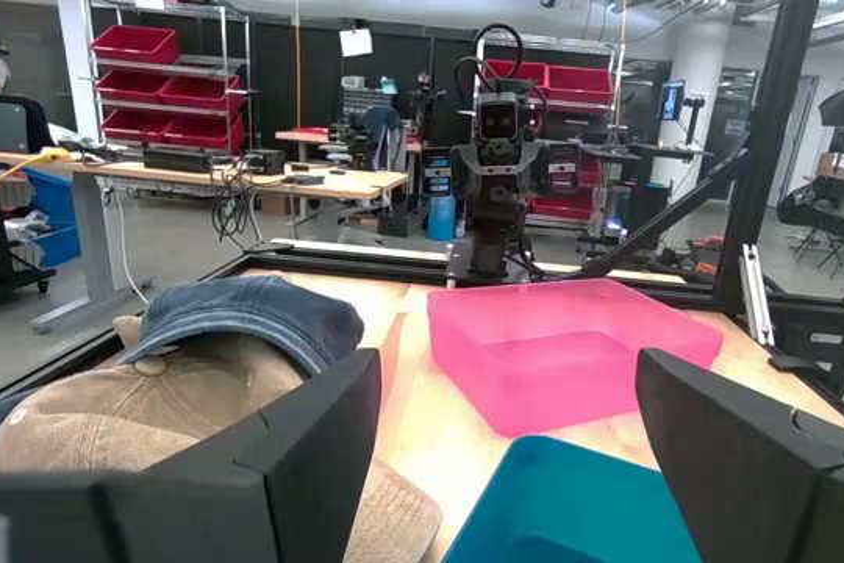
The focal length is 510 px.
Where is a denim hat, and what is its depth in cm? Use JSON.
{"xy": [255, 305], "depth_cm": 34.4}
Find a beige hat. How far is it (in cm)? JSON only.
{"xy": [103, 407], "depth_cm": 27.2}
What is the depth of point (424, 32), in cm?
461.8
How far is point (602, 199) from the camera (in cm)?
439.8
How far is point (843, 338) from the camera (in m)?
0.761
